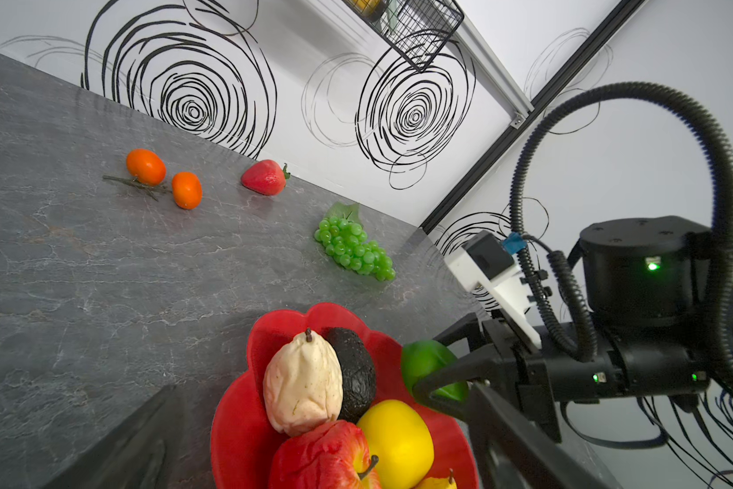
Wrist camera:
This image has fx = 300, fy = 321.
Question: What horizontal direction, left or right, takes the fruit bowl near (x=245, y=438) to the smooth yellow lemon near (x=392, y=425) in this picture?
[A] left
[B] right
Answer: [B] right

Question: Would the apple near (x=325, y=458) be too far away for the gripper fingertips to reach if they can move at most 0.18 meters in a straight line?
[A] Yes
[B] No
Answer: [B] No

Question: What's the vertical direction in the image for the gripper to approach the smooth yellow lemon?
[A] down
[B] up
Answer: [A] down

